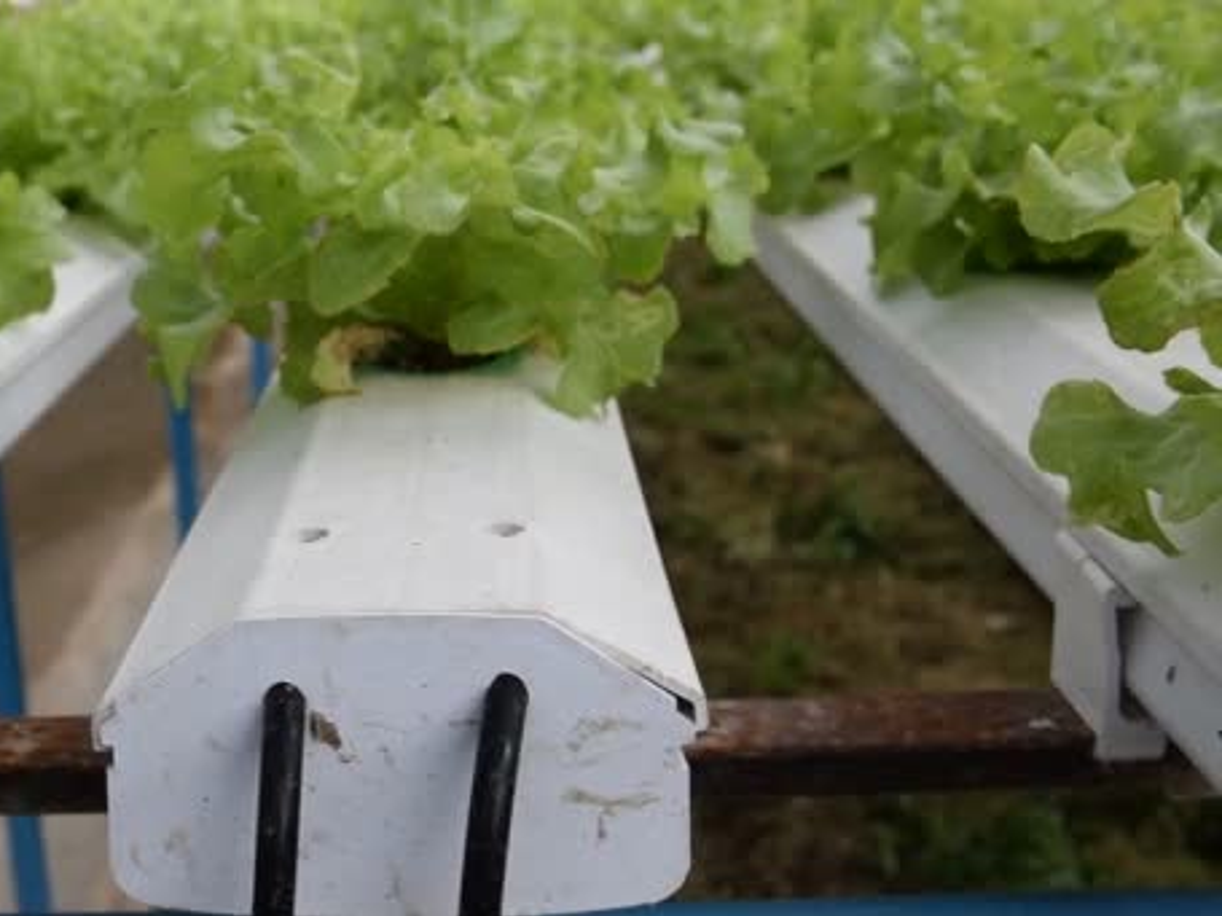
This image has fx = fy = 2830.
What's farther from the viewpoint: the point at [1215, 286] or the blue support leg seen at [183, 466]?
blue support leg seen at [183, 466]
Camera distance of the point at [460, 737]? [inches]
38.0
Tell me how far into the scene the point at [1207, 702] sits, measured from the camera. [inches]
39.9
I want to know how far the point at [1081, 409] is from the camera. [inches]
43.5
